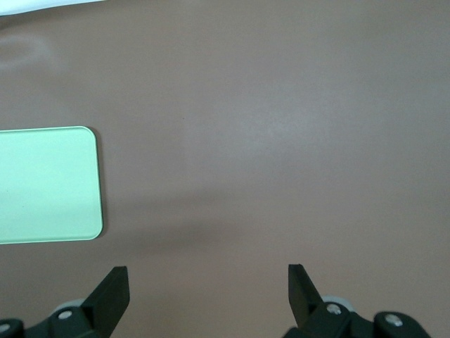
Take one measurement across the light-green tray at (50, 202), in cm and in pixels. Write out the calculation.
Real size ≈ 26.7 cm
Edge pixels: (46, 128), (51, 241)
Size in the image = √((51 - 46)² + (241 - 128)²) = 113 px
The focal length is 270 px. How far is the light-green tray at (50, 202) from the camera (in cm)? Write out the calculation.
Depth = focal length · real size / size in the image = 270 · 26.7 / 113 = 63.8 cm
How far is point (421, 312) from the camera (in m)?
0.639
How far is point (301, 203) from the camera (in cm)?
63.0
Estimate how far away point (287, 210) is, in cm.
63.2
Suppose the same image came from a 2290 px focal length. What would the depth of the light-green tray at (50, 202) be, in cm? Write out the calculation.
Depth = focal length · real size / size in the image = 2290 · 26.7 / 113 = 541.1 cm
